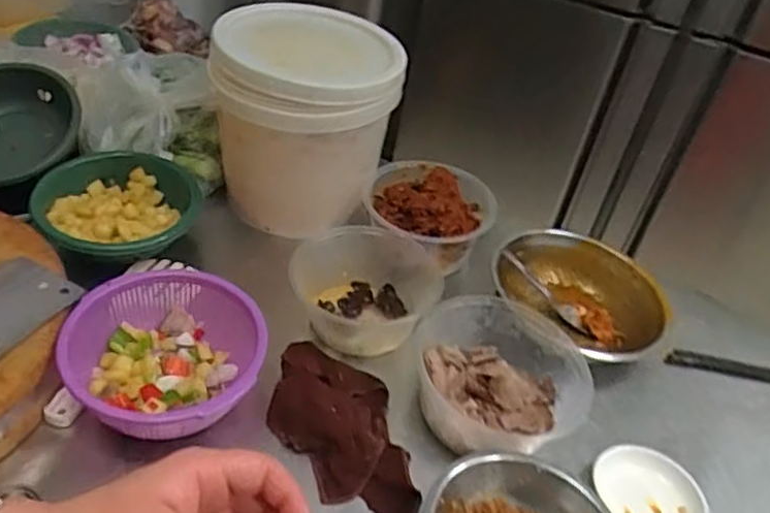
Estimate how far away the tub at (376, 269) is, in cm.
79.6
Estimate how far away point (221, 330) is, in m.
0.66
